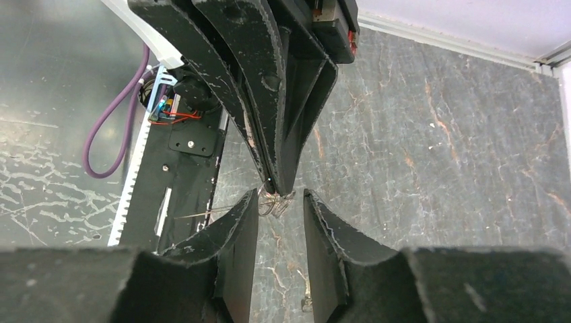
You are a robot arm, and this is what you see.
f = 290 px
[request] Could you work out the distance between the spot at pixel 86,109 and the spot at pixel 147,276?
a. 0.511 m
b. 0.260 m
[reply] a.
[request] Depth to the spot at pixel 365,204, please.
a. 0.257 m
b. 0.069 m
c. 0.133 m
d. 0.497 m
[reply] d.
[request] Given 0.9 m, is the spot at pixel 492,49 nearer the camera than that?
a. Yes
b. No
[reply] a.
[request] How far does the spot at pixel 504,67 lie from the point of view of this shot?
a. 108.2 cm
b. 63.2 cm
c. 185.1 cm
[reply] b.
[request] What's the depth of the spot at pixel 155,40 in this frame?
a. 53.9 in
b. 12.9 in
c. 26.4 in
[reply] b.
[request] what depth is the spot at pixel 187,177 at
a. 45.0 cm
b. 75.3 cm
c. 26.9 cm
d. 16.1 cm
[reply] a.
